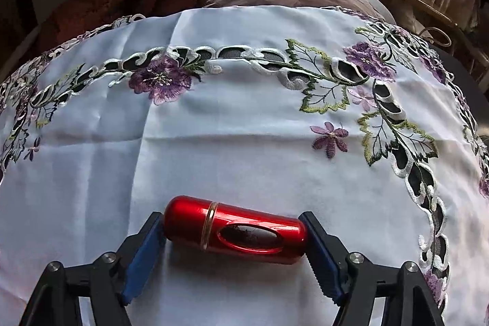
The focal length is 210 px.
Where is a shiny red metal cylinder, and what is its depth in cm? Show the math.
Location: (208, 226)
Opposite edges: (229, 254), (239, 207)
Span in pixels = √((239 - 229)² + (254 - 207)²) = 48 px
Physical span ≈ 2.3 cm
Depth = focal length · physical span / span in pixels = 210 · 2.3 / 48 = 10.1 cm
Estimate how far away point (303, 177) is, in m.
0.124
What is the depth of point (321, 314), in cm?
8.6
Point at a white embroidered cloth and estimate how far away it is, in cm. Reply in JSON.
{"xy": [333, 113], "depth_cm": 14.2}
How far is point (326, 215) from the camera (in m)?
0.113
